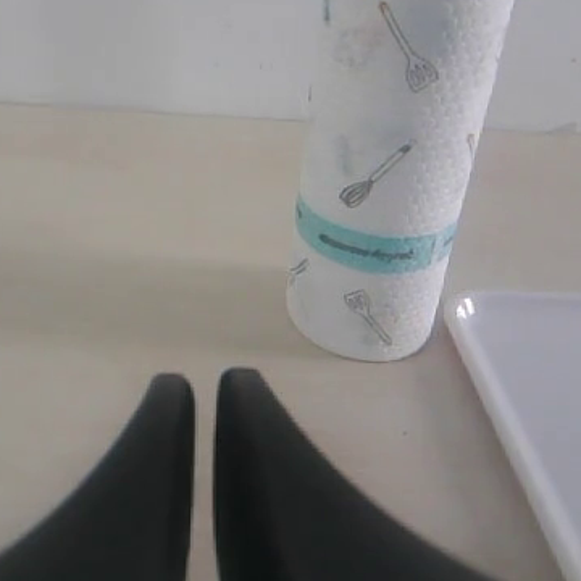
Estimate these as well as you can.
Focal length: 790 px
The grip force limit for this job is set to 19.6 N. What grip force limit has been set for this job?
The grip force limit is 19.6 N.
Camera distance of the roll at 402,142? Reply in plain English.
The camera is separated from the roll at 402,142 by 35.1cm.
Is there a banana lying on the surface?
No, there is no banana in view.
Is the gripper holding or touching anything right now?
No, the gripper doesn't appear to be holding or touching anything.
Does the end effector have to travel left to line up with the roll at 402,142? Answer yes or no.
no
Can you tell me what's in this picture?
A white paper roll printed with kitchen utensils and a teal band stands on a pale wooden-looking surface beside a white tray-like object, with two dark gripper fingers in the foreground.
